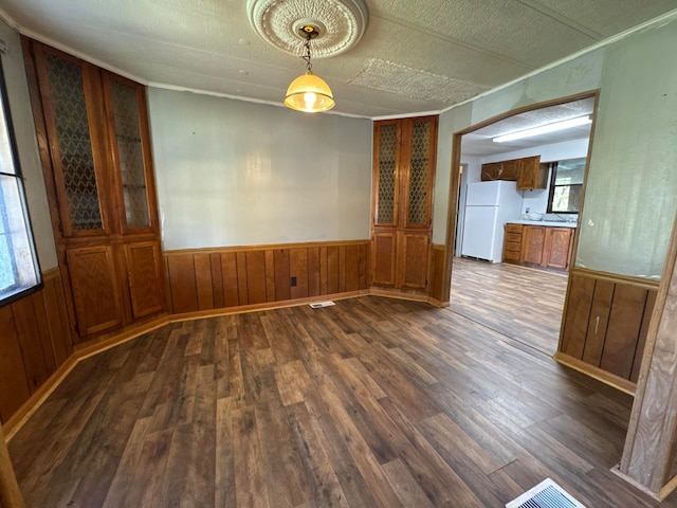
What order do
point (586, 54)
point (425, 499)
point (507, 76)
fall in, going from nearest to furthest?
point (425, 499) → point (586, 54) → point (507, 76)

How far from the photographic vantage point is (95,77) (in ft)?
7.87

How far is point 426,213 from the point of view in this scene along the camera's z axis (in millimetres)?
3750

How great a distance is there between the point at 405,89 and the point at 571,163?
5.05 metres

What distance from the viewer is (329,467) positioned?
140cm

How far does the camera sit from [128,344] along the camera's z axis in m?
2.64

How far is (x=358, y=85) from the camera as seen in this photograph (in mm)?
2773

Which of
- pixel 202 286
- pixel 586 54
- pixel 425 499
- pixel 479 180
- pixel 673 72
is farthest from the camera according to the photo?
pixel 479 180

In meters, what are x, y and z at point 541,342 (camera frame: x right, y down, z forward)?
(1.99, 0.87, 2.69)

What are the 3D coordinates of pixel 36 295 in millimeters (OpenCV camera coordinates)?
(-2107, 291, 1913)

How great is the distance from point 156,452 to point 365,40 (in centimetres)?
294

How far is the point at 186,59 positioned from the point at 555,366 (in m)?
4.05

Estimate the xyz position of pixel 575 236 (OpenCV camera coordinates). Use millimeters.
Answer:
(1938, -142, 2238)

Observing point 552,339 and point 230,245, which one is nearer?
point 552,339

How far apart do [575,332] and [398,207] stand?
2360 millimetres

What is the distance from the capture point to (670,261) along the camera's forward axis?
119 centimetres

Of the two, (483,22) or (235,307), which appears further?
(235,307)

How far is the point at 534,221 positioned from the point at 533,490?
6.28 meters

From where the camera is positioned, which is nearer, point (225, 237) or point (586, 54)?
point (586, 54)

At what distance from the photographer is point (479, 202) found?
669 centimetres

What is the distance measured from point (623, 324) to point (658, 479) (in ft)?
3.65

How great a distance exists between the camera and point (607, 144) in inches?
80.3

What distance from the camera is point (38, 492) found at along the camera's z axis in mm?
1256
